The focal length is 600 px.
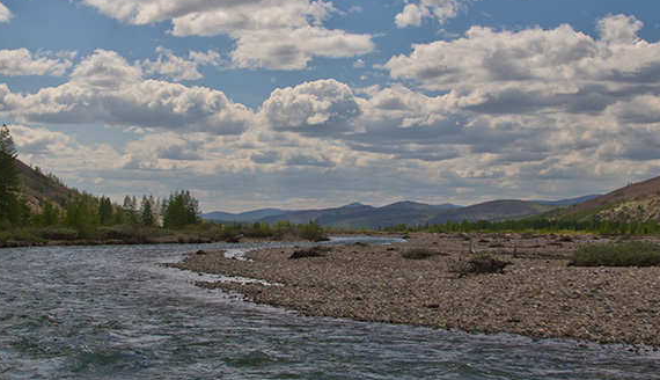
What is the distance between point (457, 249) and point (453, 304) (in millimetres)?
43236

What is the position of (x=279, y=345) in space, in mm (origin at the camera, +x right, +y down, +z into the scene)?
(-1642, 4998, 19000)

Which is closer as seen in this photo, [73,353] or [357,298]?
[73,353]

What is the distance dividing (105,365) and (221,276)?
85.7 ft

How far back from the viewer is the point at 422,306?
25308 millimetres

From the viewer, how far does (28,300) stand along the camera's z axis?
29.0 metres

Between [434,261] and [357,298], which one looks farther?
[434,261]

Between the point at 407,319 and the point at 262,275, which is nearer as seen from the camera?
the point at 407,319

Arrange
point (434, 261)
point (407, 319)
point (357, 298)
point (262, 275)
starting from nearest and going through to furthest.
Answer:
point (407, 319), point (357, 298), point (262, 275), point (434, 261)

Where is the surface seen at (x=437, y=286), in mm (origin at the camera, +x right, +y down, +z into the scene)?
(5308, 4936, 30687)

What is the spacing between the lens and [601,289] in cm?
2768

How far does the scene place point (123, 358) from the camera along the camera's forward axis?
17473mm

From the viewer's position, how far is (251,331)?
21.3 meters

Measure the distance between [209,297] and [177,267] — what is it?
21.4 m

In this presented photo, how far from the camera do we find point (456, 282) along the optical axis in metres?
32.5

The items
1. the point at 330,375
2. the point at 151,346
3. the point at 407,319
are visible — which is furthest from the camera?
the point at 407,319

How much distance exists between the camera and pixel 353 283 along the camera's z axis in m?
33.3

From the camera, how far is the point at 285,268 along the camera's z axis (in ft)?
148

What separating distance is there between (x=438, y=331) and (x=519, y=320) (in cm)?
327

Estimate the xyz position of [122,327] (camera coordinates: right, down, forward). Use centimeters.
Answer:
(-797, 528, 2235)

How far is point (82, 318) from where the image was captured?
2431 cm

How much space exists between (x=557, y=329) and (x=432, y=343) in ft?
15.4

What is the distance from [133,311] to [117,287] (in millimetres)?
10048
